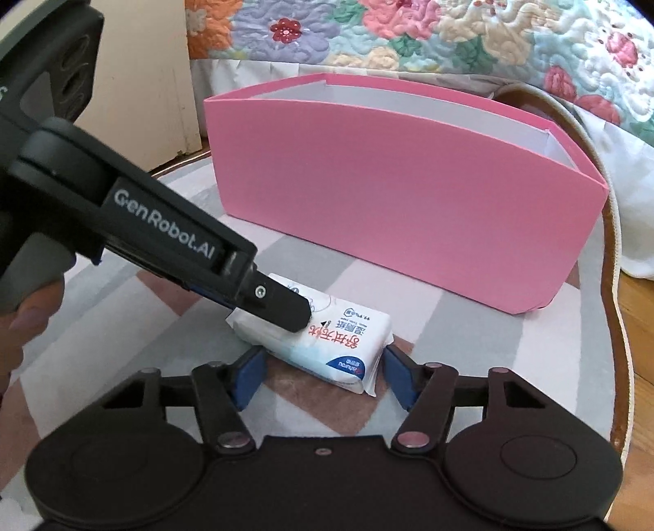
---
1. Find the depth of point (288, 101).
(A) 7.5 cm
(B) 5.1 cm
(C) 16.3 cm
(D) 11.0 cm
C
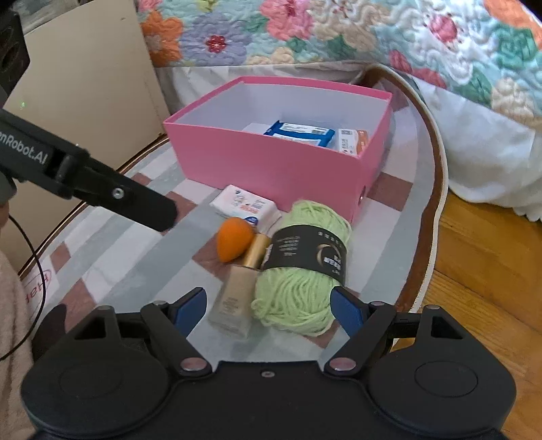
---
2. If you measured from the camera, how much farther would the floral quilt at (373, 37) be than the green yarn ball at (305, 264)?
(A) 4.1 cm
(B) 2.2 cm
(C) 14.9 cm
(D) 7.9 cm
D
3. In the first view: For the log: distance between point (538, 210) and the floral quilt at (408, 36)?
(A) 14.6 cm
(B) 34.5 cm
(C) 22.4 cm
B
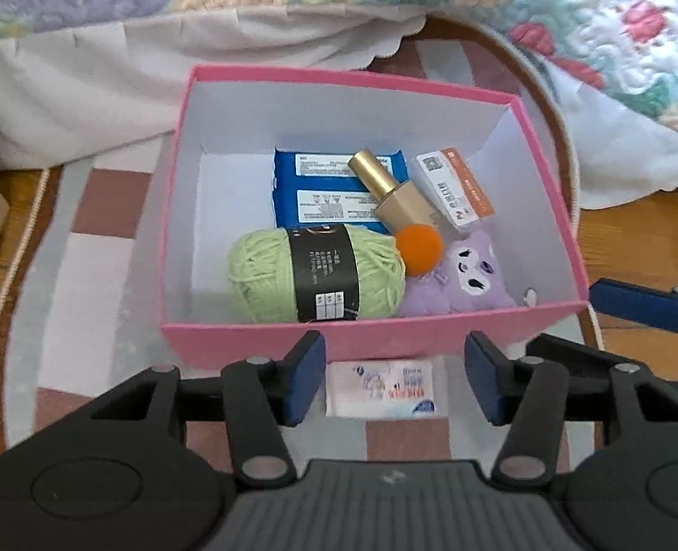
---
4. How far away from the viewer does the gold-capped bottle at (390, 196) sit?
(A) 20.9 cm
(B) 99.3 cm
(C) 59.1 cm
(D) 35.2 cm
D
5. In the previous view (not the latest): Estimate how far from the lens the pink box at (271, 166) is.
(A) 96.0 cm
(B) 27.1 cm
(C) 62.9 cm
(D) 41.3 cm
B
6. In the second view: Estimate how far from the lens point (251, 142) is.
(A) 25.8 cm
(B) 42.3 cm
A
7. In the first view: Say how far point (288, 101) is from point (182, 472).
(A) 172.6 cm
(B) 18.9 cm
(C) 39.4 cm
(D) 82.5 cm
B
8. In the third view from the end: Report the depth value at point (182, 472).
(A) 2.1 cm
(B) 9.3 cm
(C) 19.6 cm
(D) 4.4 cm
D
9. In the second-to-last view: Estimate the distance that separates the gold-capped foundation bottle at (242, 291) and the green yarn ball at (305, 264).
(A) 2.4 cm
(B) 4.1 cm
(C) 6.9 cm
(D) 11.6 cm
C
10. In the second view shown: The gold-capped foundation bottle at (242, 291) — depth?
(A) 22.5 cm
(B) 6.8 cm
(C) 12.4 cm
A
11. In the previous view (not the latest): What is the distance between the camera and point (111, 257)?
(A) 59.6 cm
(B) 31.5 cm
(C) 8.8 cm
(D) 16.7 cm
B
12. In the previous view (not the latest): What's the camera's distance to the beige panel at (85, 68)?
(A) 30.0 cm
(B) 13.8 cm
A
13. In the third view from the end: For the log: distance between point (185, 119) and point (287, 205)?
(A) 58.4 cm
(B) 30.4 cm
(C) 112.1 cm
B
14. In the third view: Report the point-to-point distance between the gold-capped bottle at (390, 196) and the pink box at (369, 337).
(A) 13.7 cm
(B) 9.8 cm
A
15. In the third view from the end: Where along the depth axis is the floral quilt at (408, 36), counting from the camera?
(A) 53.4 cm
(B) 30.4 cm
B
